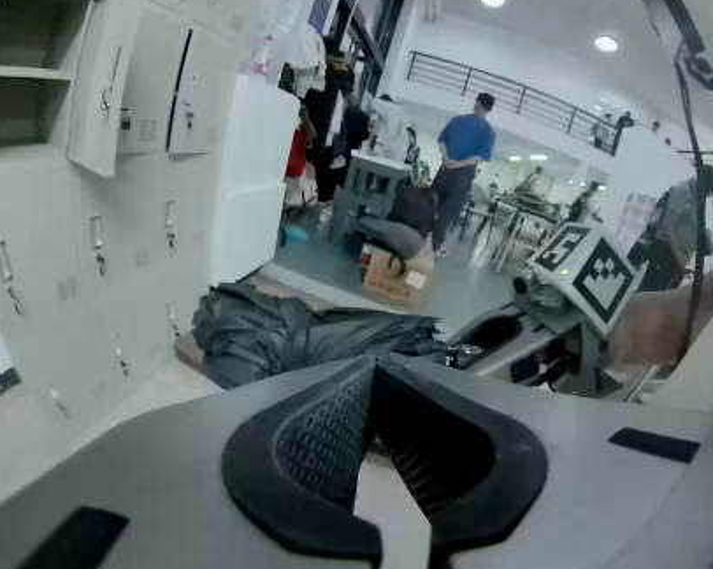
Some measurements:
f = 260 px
[request] Checking: how far is the umbrella @ [290, 331] from my camera right now? A rough figure will do.
[reply] 0.2 m
[request] Checking: how far is the spot at pixel [466, 102] from my camera right now? A rough figure will do.
[reply] 4.3 m
[request] Checking: how far is the spot at pixel [178, 158] from my camera right now? A rough figure will do.
[reply] 0.8 m
[request] Checking: how far is the spot at pixel [329, 211] from my camera right now? A rough figure will do.
[reply] 2.3 m
[request] Checking: how far is the spot at pixel [538, 371] from my camera right now? A rough figure will do.
[reply] 0.2 m
[request] Checking: how far is the spot at pixel [531, 69] from my camera right now? A rough figure will do.
[reply] 3.5 m
